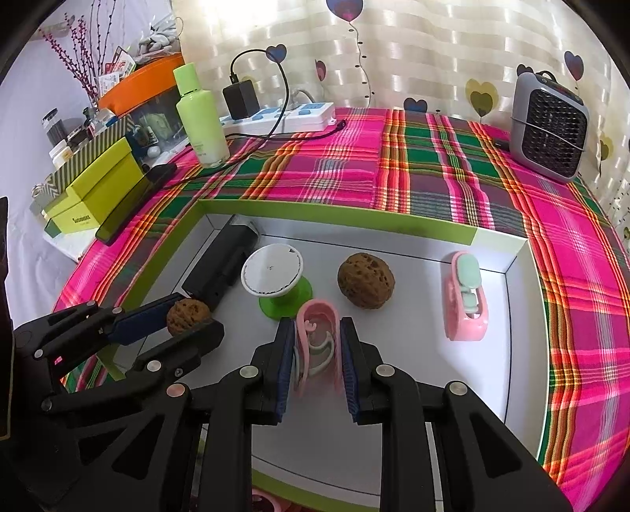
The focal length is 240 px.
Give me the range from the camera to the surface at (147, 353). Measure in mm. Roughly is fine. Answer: 88
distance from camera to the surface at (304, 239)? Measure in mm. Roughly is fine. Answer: 172
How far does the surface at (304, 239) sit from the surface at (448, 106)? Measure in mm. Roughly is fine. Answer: 408
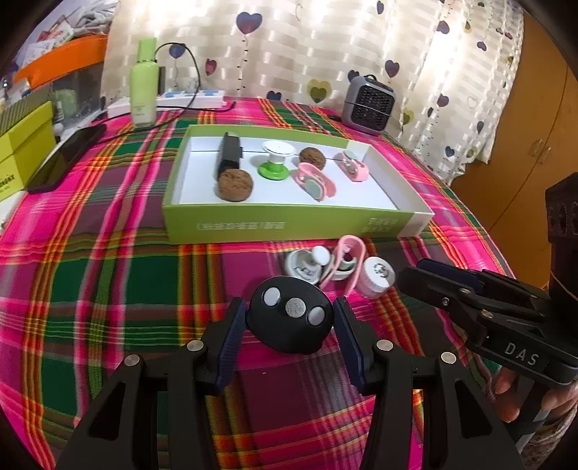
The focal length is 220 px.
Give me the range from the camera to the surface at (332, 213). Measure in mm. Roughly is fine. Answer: 157
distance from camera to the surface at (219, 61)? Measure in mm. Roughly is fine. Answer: 387
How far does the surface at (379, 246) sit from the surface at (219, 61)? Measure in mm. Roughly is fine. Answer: 555
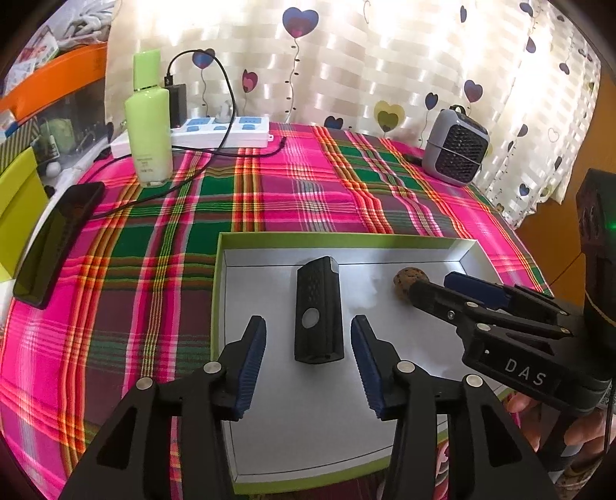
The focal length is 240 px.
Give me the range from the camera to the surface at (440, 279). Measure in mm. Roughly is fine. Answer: 201
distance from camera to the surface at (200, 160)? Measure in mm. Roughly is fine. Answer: 261
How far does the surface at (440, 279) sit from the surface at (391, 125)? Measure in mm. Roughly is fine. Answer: 417
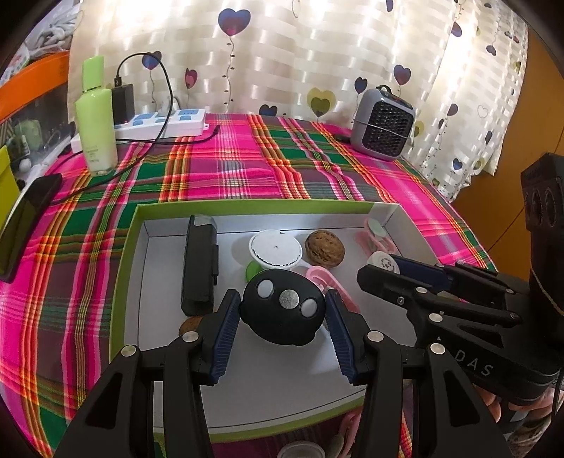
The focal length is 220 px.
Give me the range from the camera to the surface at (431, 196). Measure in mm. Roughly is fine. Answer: 333
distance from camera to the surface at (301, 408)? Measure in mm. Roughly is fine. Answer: 99
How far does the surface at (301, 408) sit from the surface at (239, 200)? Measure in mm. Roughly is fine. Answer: 145
